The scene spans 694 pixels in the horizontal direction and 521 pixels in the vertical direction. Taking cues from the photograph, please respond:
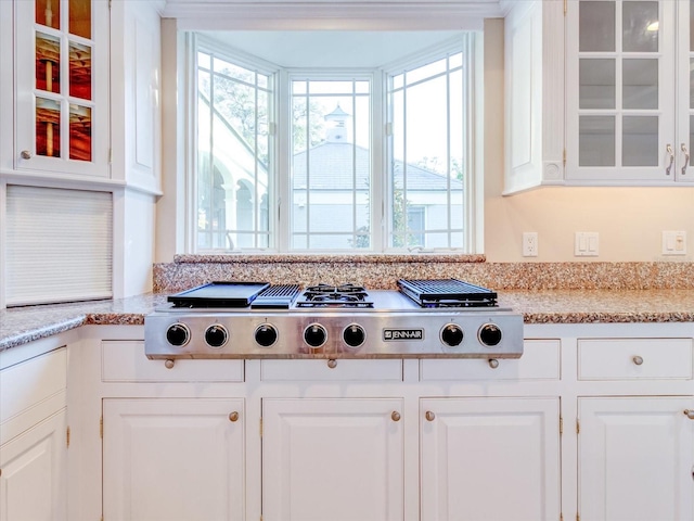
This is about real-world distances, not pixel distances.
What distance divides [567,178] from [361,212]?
98cm

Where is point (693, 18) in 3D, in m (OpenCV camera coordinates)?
(1.32, -0.92, 1.48)

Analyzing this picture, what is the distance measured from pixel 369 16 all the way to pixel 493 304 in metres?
1.42

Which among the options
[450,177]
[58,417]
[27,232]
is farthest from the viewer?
[450,177]

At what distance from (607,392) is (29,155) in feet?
6.61

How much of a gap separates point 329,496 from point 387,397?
13.9 inches

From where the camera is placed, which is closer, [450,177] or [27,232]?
[27,232]

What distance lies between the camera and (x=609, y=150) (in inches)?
58.9

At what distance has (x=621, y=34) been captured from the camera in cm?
148

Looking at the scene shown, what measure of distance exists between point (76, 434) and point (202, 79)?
1622 mm

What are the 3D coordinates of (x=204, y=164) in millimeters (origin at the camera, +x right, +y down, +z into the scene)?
(-715, -481, 1955)

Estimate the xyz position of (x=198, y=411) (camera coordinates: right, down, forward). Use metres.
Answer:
(-0.45, 0.46, 1.20)

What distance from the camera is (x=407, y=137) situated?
2.05 metres

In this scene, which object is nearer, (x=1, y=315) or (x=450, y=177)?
(x=1, y=315)

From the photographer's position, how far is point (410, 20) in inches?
71.2

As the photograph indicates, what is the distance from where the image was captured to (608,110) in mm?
1484

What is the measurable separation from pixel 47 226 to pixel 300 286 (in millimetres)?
983

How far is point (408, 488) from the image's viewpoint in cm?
121

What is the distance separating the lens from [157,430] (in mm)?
1193

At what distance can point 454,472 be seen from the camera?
1.21 meters

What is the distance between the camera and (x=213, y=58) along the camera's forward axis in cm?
196

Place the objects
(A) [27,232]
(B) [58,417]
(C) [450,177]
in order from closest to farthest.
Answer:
(B) [58,417]
(A) [27,232]
(C) [450,177]

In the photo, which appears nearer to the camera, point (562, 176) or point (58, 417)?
point (58, 417)
